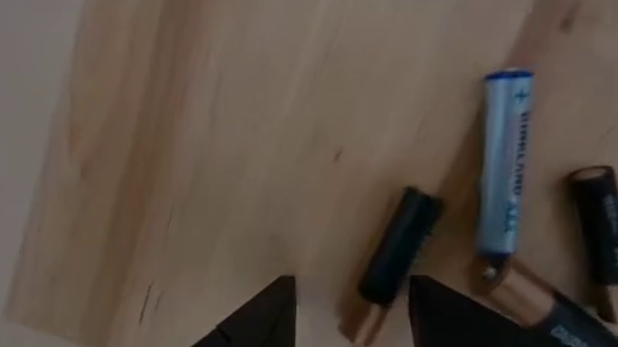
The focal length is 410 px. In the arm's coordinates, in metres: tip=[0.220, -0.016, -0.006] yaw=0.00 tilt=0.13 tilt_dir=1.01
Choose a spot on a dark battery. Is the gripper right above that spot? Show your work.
Dark battery: pixel (391, 249)
Where the gripper would land: (349, 294)
Offset right in the image ≈ 0.010 m
Offset up in the image ≈ 0.014 m
Image right, in the arm's axes = (cos(yaw), sin(yaw)) = (cos(0.00), sin(0.00)) = (1.000, 0.000)
Image up, in the arm's axes = (-sin(yaw), cos(yaw)) = (0.000, 1.000)
Move = offset right * image right + offset up * image up = 0.010 * (1.000, 0.000) + 0.014 * (0.000, 1.000) = (0.010, 0.014) m
Target = tip + move = (0.220, -0.016) + (0.010, 0.014) = (0.230, -0.002) m
Length of the move = sqrt(0.010^2 + 0.014^2) = 0.017 m
Lined up (within 0.02 m)? 0.017 < 0.02, so yes
